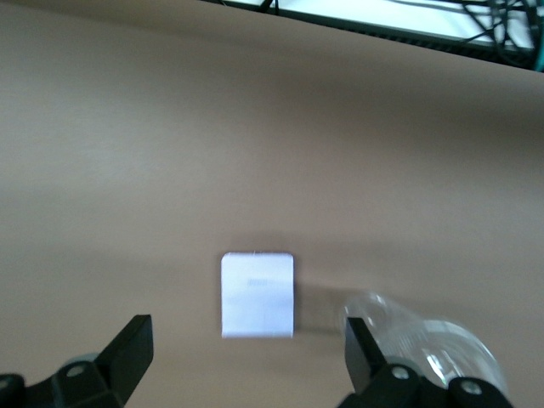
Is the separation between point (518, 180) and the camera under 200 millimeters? nope
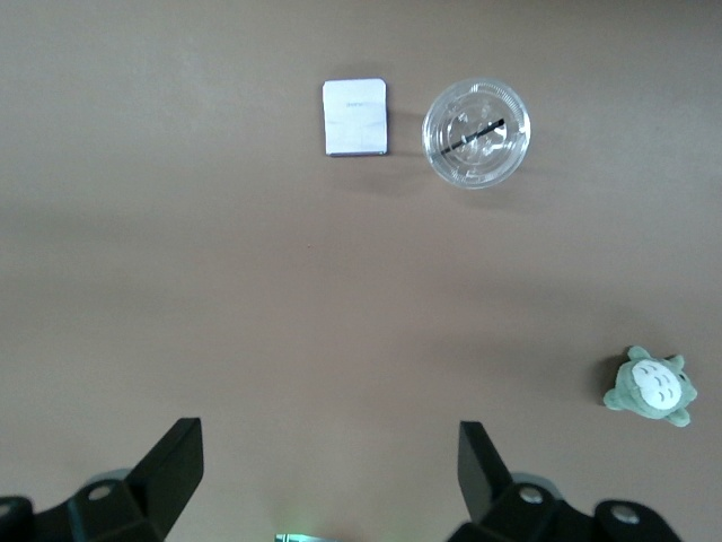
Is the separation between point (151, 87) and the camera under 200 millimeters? nope
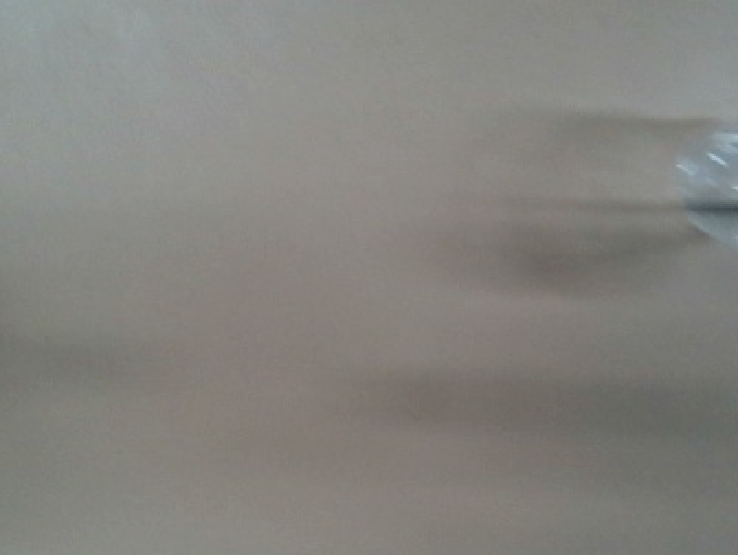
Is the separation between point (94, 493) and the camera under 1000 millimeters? yep
